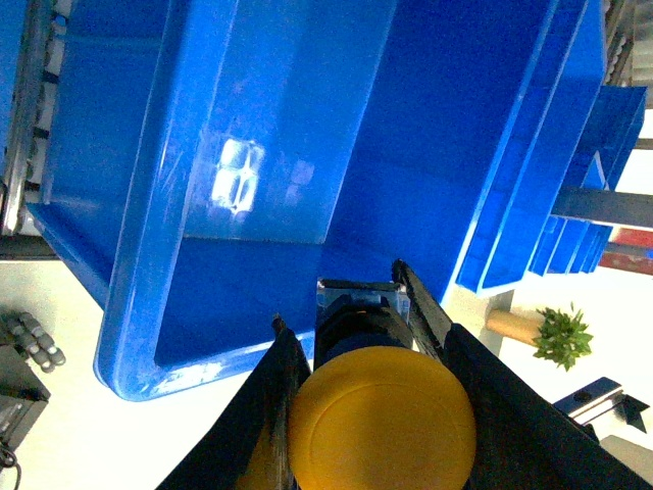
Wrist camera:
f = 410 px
Does pixel <345, 238> appear closer to the camera than the box at <134, 307> in this picture? Answer: No
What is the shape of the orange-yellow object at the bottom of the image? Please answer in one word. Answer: Round
What is the depth value of pixel <336, 440>? [cm] Answer: 7.2cm
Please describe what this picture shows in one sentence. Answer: The picture shows a black gripper with a round orange-yellow object at the bottom of the view, in front of a blue container on a white surface, with more blue containers and a small green and tan object to the right.
